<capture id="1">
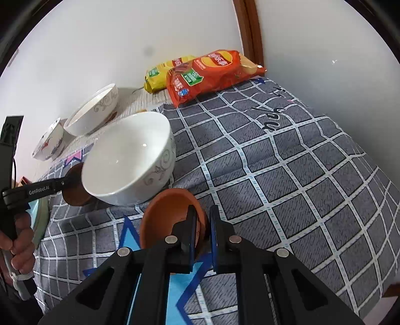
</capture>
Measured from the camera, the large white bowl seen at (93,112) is 11 inches away.
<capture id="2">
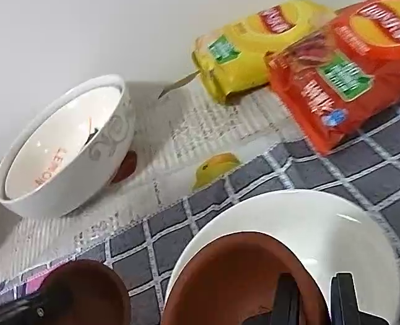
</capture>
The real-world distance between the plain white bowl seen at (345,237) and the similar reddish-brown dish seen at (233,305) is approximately 4 inches.
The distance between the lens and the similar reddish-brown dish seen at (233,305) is 5 inches.
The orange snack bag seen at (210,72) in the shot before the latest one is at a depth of 10 inches.
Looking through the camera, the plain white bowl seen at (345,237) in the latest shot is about 7 inches away.
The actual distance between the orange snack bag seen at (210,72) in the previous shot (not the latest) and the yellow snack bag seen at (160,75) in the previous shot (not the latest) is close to 6 inches.
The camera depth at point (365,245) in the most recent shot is 7 inches.
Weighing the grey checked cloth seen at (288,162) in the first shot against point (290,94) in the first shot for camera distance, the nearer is the grey checked cloth seen at (288,162) in the first shot.
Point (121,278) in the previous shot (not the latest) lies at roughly 2 inches from the camera.
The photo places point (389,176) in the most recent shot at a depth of 10 inches.
